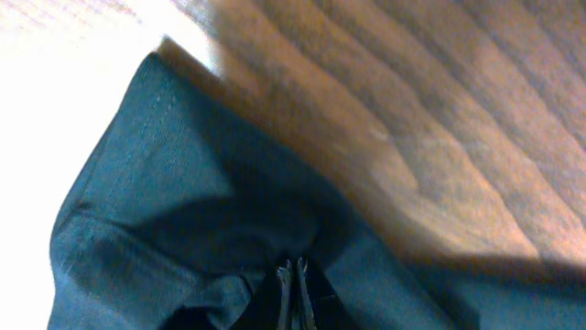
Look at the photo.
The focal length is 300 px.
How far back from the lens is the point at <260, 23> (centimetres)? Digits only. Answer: 7.5
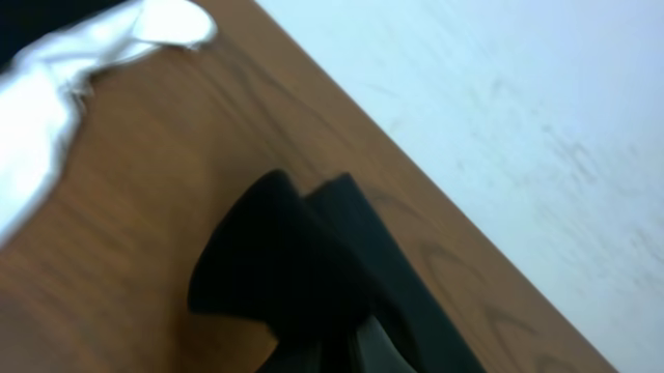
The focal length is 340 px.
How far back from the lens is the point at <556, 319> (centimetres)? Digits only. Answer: 46.4
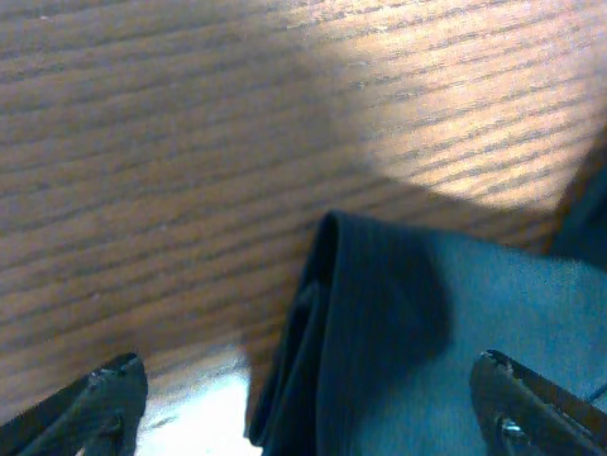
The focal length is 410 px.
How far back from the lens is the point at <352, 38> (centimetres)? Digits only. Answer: 11.0
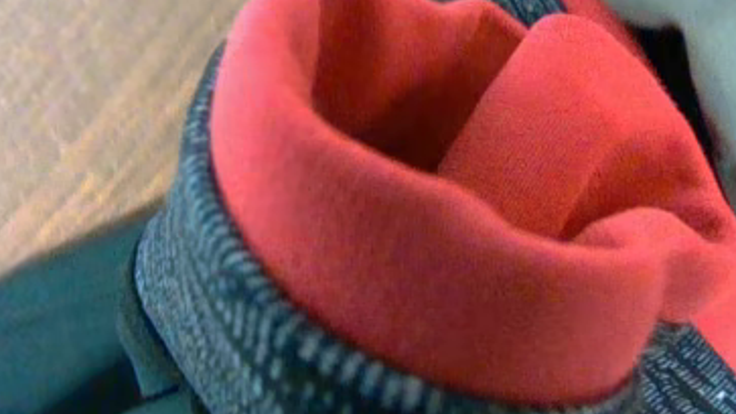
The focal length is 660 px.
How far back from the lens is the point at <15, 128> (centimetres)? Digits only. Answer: 23.1
